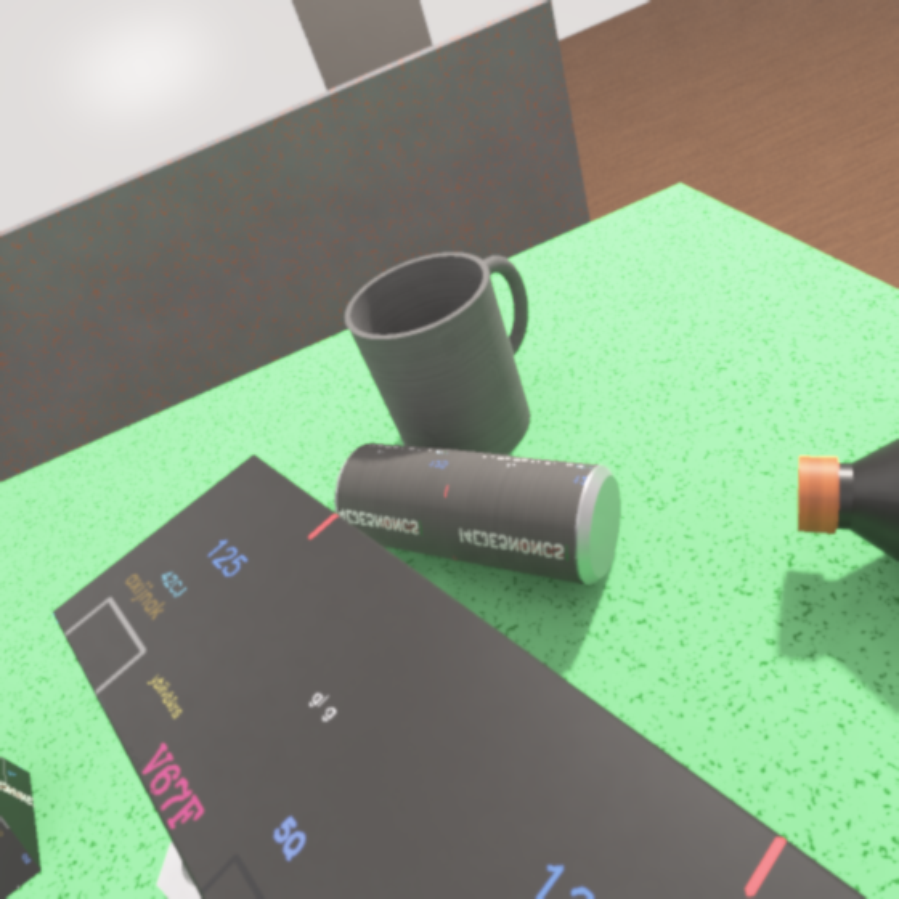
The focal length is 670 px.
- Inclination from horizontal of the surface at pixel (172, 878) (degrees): 0
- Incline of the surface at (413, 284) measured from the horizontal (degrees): 90
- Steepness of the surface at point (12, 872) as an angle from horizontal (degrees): 50
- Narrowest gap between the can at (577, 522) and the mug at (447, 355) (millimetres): 14
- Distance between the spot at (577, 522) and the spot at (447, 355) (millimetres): 110
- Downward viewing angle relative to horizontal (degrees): 40
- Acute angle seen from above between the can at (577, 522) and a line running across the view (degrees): 25
